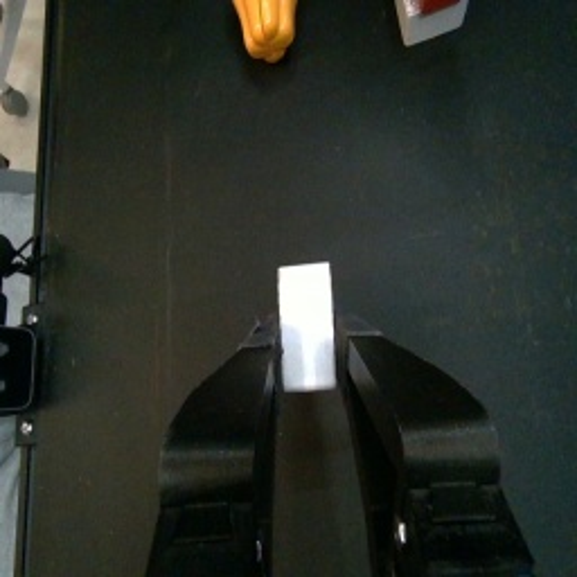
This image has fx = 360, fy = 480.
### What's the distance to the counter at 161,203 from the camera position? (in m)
approx. 0.331 m

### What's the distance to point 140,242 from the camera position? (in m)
approx. 0.327 m

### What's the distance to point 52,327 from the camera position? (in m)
approx. 0.328 m

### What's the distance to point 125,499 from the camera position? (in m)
approx. 0.282 m

